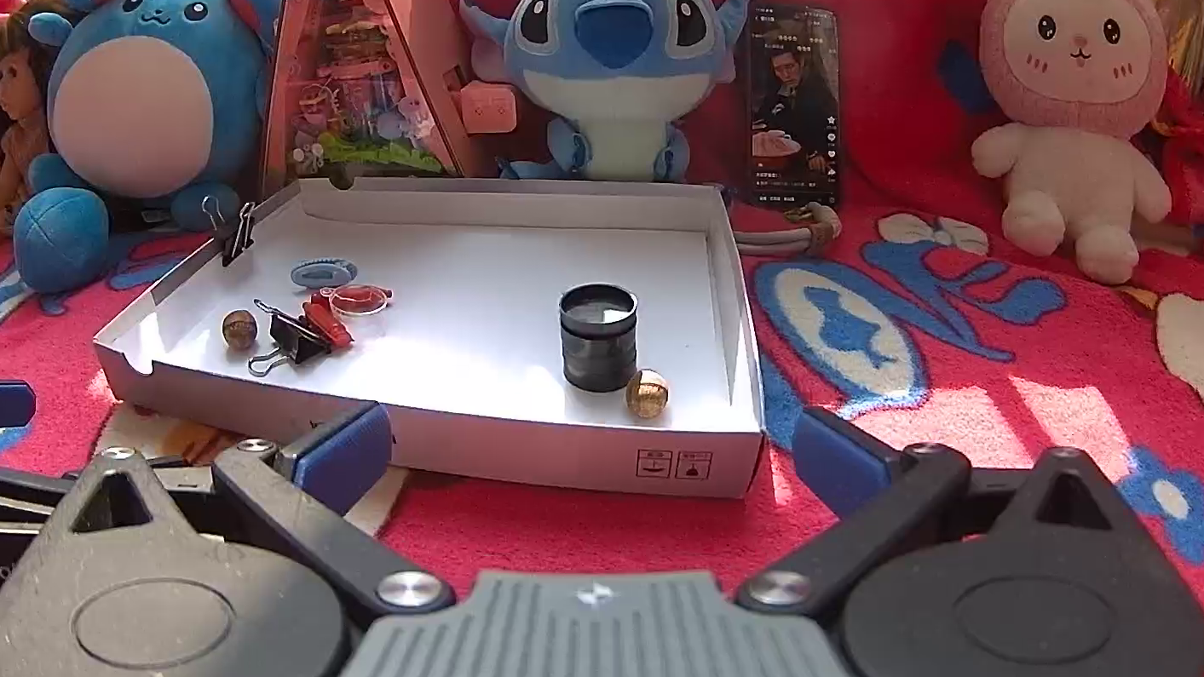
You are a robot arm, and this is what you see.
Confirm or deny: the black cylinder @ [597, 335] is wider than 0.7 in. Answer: Yep
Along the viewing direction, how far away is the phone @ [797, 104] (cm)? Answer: It's roughly 47 cm from the lens.
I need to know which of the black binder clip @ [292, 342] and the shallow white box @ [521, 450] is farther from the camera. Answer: Looks like the black binder clip.
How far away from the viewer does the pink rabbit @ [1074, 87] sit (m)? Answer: The pink rabbit @ [1074, 87] sits about 0.36 m away.
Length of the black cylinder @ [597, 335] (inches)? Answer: Estimated 2 in.
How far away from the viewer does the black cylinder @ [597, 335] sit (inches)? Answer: Looks like 10 in.
